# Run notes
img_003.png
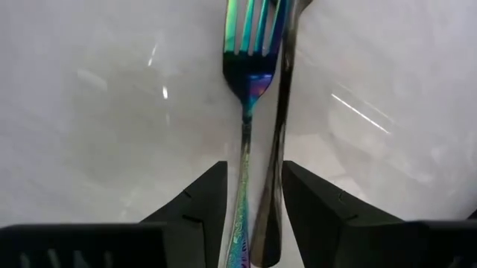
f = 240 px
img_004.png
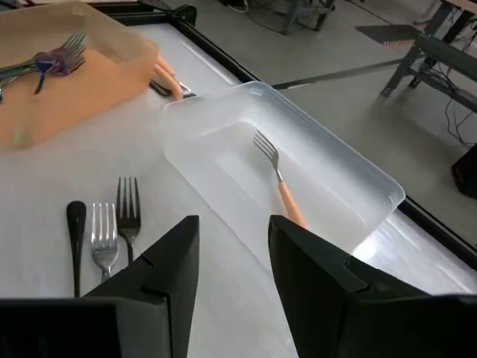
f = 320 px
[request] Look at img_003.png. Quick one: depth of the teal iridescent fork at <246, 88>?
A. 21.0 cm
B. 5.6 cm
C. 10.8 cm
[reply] C.
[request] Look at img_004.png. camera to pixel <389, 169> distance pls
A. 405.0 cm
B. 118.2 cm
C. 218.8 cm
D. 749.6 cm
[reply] C.
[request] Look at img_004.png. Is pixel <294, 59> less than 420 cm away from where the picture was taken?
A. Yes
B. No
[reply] A.
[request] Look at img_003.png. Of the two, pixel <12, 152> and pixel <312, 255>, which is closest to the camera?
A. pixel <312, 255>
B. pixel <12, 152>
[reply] A.
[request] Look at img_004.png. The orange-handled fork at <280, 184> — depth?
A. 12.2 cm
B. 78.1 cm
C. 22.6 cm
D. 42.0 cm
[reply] D.
